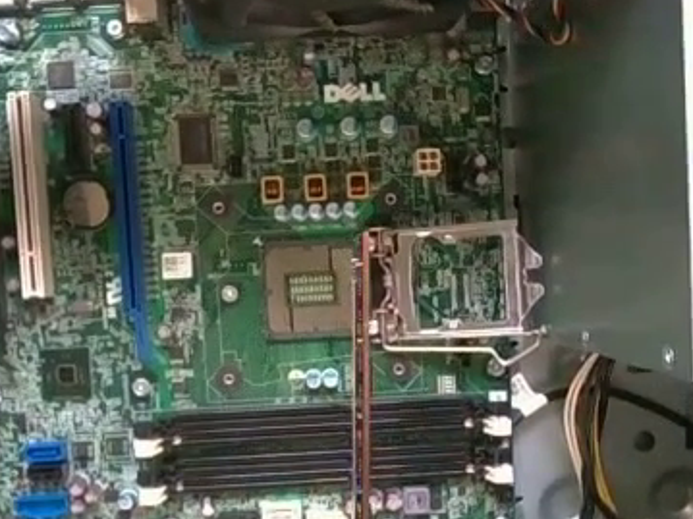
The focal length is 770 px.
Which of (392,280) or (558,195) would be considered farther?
(392,280)

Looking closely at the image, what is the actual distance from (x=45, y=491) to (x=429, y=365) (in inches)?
7.11

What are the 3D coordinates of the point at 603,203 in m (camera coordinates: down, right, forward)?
(-0.018, 0.084, 0.256)

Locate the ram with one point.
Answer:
[363,404]

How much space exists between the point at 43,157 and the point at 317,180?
118 millimetres

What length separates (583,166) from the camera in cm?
27.1

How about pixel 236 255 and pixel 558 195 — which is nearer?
pixel 558 195

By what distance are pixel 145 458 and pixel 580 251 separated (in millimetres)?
196

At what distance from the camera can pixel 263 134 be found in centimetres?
33.6

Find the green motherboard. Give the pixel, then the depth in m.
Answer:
(211, 186), 0.334 m

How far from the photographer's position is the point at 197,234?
1.094 ft

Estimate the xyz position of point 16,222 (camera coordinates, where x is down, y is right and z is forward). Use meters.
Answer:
(-0.016, -0.142, 0.323)

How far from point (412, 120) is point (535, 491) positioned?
7.03 inches

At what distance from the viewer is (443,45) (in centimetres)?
34.1

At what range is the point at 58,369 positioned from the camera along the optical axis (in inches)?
12.91

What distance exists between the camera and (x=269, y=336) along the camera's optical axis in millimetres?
332

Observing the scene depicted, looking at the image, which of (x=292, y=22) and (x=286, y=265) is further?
(x=286, y=265)

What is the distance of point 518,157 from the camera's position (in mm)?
345

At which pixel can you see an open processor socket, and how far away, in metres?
(317, 282), 0.335 metres

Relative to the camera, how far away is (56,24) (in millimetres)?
331
